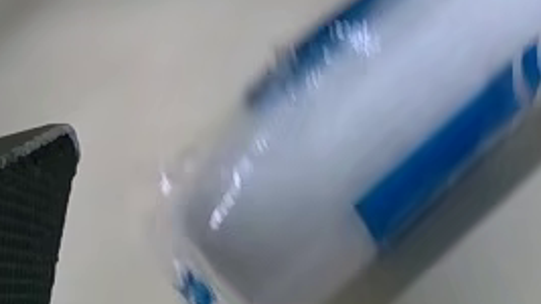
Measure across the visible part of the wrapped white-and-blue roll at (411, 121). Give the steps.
True size ≈ 4.3 cm
Opposite edges: (316, 26), (495, 205)
Size in pixels = √((495 − 316)² + (205 − 26)²) = 253 px
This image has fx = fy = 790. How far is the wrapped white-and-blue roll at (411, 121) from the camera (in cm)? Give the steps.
Distance from the camera = focal length × true size ÷ size in pixels = 790 × 4.3 ÷ 253 = 13.4 cm
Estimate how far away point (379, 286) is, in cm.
13.0
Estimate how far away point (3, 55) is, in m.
0.178
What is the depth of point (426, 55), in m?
0.128
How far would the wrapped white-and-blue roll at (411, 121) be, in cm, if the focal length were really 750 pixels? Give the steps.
Distance from the camera = focal length × true size ÷ size in pixels = 750 × 4.3 ÷ 253 = 12.7 cm
